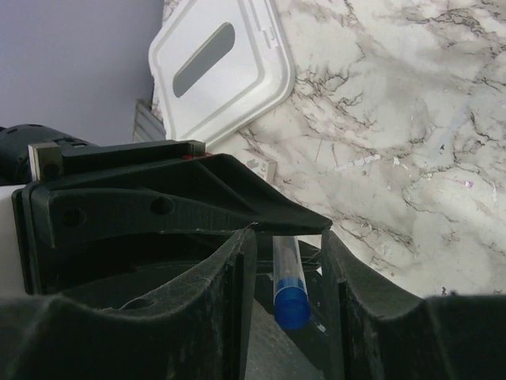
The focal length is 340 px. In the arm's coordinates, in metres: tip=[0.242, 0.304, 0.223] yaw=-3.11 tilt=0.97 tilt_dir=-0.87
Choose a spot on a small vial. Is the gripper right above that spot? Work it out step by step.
Small vial: at (292, 306)
Spot straight below the gripper: (455, 182)
Gap right in the image ≈ 0.023 m (measured in the arm's xy plane; from this camera angle, the point appears left of the landing spot)
Gap up in the image ≈ -0.017 m
Image right, in the arm's axes = (cos(yaw), sin(yaw)) = (cos(-3.11), sin(-3.11)) = (-1.000, -0.032)
Image up, in the arm's axes = (-sin(yaw), cos(yaw)) = (0.032, -1.000)
Move = gap right × image right + gap up × image up = 0.023 × (-1.000, -0.032) + (-0.017) × (0.032, -1.000) = (-0.024, 0.016) m
Goal = tip + move = (0.242, 0.304) + (-0.024, 0.016) = (0.218, 0.320) m
Distance to move = √((-0.024)² + 0.016²) = 0.029 m
Lined up (within 0.02 m)? 0.029 ≥ 0.02, so no
